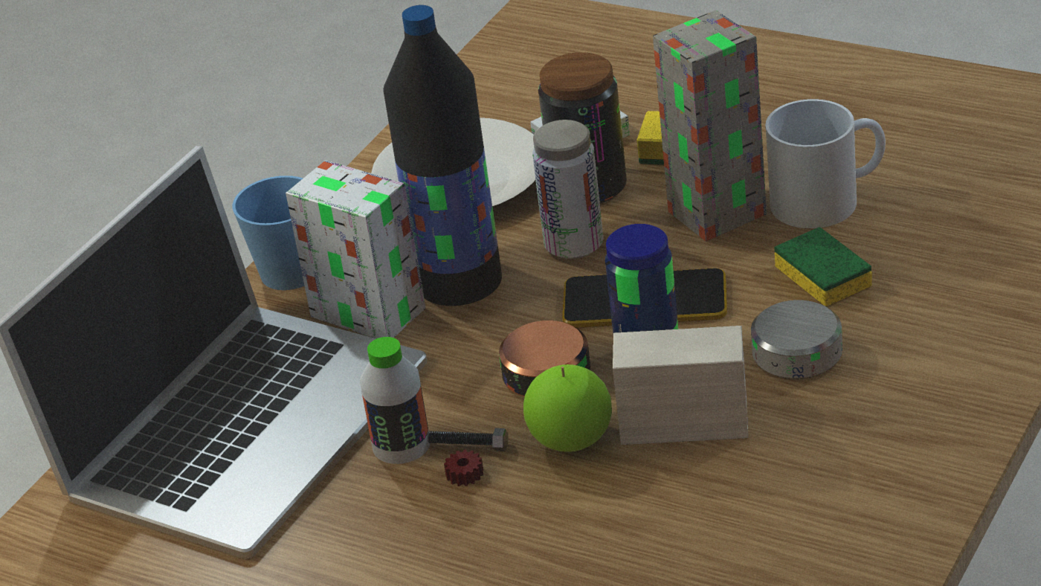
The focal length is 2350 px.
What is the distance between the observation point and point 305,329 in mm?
2329

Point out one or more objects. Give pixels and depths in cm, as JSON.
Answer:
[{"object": "jar", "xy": [567, 189], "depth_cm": 233.9}, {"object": "mug", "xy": [816, 162], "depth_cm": 234.6}]

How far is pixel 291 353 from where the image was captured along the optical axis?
2.298 m

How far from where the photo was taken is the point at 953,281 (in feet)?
7.531

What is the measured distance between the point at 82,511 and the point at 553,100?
0.638m

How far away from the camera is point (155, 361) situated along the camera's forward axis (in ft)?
7.372

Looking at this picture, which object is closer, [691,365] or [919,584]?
[919,584]

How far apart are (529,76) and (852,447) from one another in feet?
2.484

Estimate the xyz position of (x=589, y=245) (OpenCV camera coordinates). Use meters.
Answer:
(0.070, -0.048, 2.385)

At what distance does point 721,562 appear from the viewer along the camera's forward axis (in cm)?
201.2

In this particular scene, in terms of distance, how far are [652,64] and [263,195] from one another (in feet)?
1.710

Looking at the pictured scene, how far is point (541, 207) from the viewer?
237.2cm

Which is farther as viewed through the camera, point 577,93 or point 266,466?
point 577,93

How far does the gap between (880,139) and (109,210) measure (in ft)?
5.448

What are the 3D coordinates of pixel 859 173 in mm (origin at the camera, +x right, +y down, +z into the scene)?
(349, -123, 2418)

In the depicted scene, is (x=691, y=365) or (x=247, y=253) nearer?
(x=691, y=365)

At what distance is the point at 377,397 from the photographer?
2.121 metres

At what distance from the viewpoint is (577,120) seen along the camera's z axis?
2.403m
